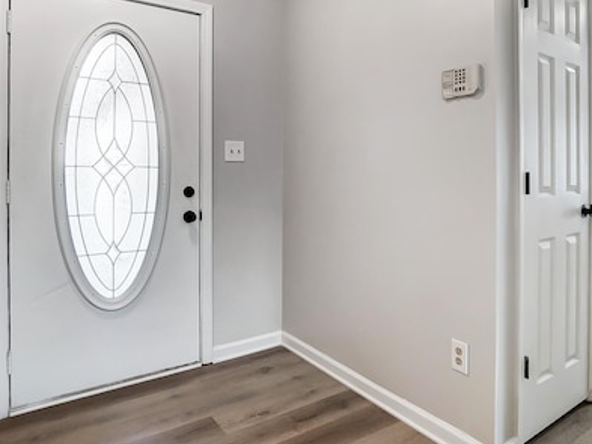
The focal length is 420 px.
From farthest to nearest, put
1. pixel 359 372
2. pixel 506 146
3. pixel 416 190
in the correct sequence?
pixel 359 372 > pixel 416 190 > pixel 506 146

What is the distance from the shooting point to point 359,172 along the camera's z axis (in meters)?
2.31

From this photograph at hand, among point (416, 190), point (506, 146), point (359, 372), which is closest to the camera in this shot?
point (506, 146)

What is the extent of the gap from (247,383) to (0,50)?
211cm

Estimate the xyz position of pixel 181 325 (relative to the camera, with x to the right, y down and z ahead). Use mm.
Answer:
(-669, 606, 2675)

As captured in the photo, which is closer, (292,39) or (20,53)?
(20,53)

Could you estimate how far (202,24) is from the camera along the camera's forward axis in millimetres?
2554

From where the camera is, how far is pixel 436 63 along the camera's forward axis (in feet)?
5.84

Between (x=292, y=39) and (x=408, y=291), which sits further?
(x=292, y=39)

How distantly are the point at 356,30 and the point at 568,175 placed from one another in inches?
51.8

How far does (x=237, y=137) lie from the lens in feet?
9.03

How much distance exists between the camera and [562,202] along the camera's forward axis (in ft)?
6.15

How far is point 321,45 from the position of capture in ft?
8.21

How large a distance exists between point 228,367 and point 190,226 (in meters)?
0.89

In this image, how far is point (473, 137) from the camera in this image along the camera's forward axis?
1.65m

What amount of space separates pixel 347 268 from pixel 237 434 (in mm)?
971

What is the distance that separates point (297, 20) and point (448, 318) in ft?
6.74

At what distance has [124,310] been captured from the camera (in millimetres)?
2493

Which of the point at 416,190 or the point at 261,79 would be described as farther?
the point at 261,79

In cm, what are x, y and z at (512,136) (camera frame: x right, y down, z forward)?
(88, -35, 163)

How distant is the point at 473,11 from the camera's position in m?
1.59

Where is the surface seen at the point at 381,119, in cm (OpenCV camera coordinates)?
(45, -53, 213)

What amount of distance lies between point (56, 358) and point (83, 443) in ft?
1.65
